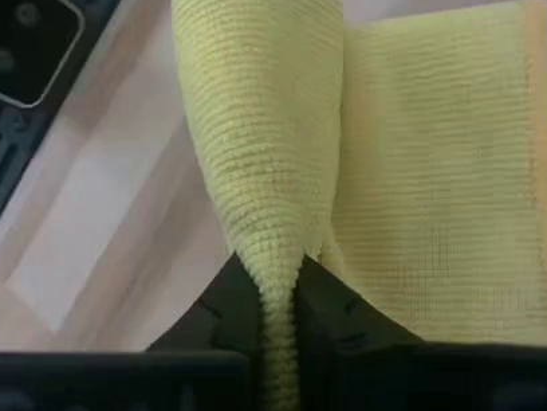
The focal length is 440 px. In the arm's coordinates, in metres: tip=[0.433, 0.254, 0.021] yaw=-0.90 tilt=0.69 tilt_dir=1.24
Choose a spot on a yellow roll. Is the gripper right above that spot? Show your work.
Yellow roll: at (275, 259)
Going straight down, the gripper lands at: (285, 265)
Offset right in the picture ≈ 0.011 m (measured in the arm's xy plane; from this camera angle, the point appears left of the landing spot)
Offset up in the picture ≈ 0.001 m
Picture right, in the arm's axes = (cos(yaw), sin(yaw)) = (cos(-0.90), sin(-0.90)) = (0.622, -0.783)
Picture up, in the arm's axes = (-sin(yaw), cos(yaw)) = (0.783, 0.622)
Move = offset right · picture right + offset up · picture up = 0.011 · (0.622, -0.783) + 0.001 · (0.783, 0.622) = (0.008, -0.008) m
New position = tip + move = (0.433, 0.254) + (0.008, -0.008) = (0.441, 0.246) m
Length of the move = √(0.008² + (-0.008)²) = 0.011 m
Lined up (within 0.02 m)? 0.011 < 0.02, so yes
